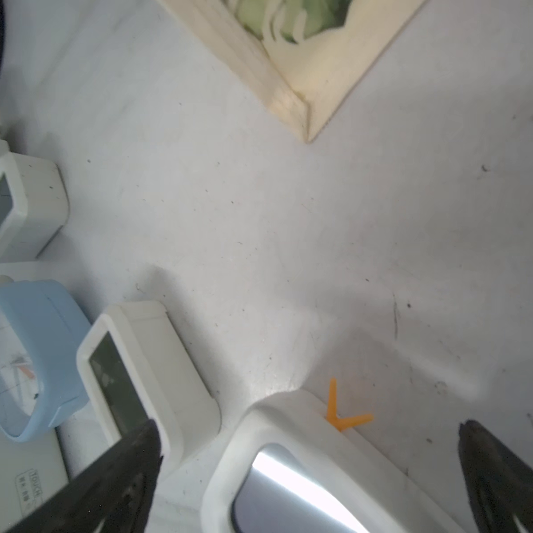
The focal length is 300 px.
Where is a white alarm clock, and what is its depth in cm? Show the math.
Position in the image: (141, 380)
Opposite edges: (103, 313), (183, 461)
Span in the image = √((183 − 103)² + (461 − 313)²) = 168 px
True span ≈ 8.3 cm
Distance = focal length × true span / span in the image = 300 × 8.3 / 168 = 14.8 cm
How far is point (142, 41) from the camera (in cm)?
18.6
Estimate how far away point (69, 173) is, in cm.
22.9
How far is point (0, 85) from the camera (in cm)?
28.4
